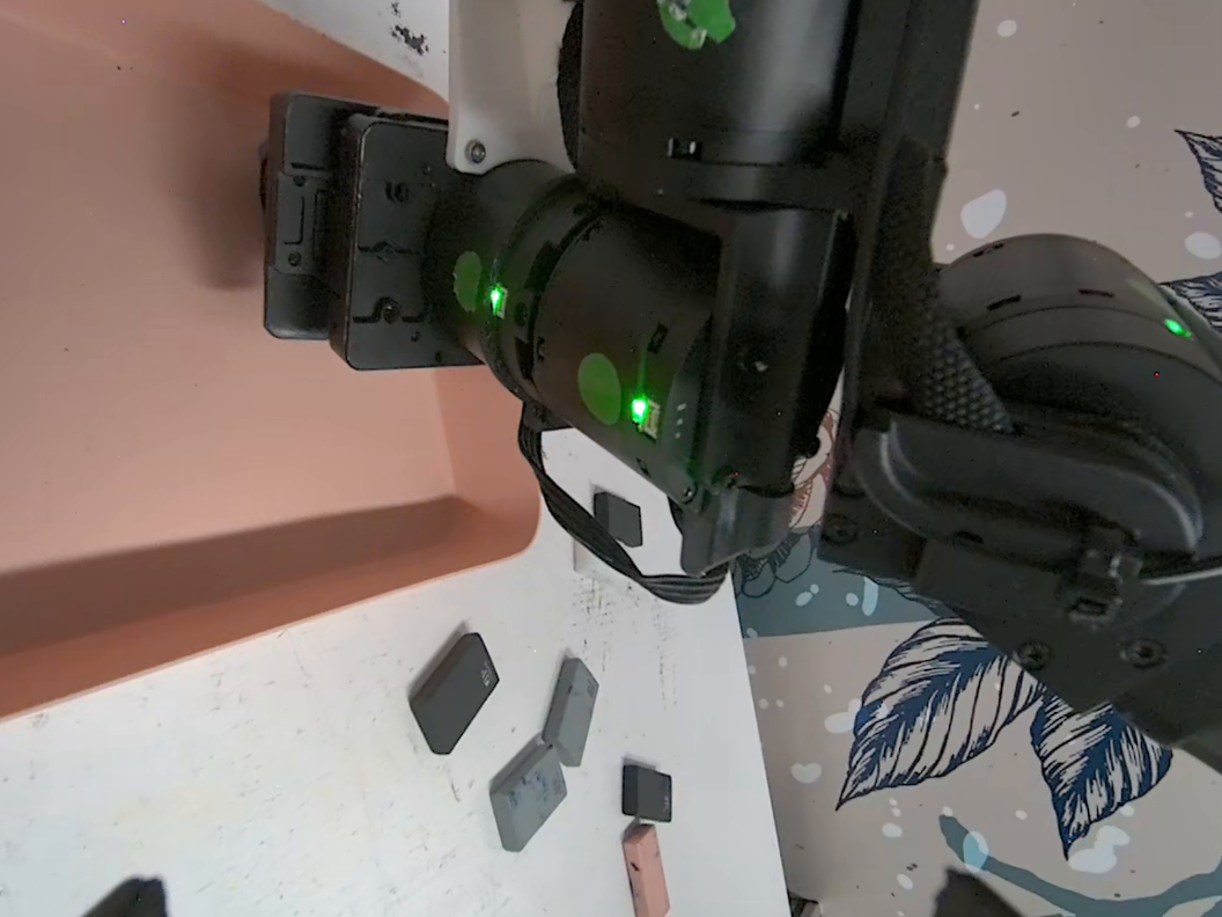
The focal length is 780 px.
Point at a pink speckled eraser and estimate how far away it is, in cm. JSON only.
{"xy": [645, 863], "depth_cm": 43.1}
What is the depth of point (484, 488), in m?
0.354
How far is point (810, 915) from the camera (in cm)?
66.9
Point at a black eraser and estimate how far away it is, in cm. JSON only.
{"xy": [451, 694], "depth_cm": 32.1}
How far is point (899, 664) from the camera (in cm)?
63.8
